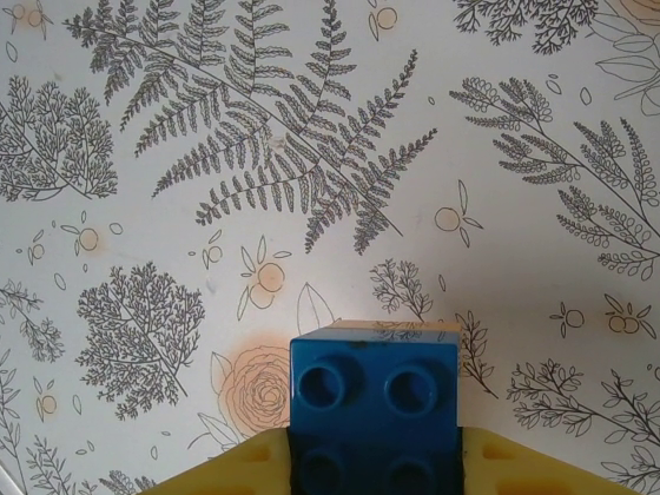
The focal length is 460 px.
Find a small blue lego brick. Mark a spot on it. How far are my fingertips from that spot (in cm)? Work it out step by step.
Where the fingertips would meet: at (377, 456), depth ≈ 9.3 cm
Small blue lego brick: at (374, 434), depth ≈ 8.4 cm
Ahead = object depth − fingertip depth = 8.4 − 9.3 = -0.9 cm
Right of the fingertips ≈ -0.1 cm
Down from the fingertips ≈ -0.8 cm
Straight-line distance = √(ahead² + right² + down²) = √((-0.9)² + (-0.1)² + (-0.8)²) = 1.2 cm
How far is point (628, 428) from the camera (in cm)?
14.5
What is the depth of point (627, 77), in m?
0.143
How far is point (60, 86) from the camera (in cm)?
18.8
